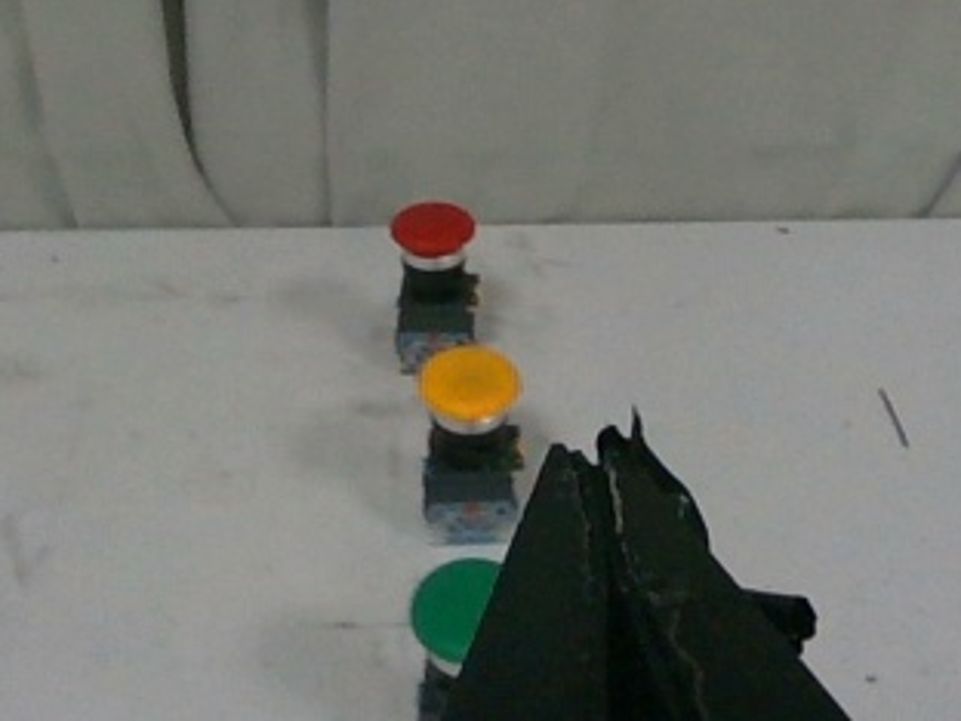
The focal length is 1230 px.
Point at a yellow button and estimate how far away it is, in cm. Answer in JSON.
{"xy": [469, 386], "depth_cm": 44.9}
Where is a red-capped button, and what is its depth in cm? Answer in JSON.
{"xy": [432, 226], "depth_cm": 54.1}
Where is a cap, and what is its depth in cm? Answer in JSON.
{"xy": [448, 593], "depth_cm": 36.5}
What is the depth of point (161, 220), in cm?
67.1
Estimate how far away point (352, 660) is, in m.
0.44
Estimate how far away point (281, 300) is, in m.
0.62
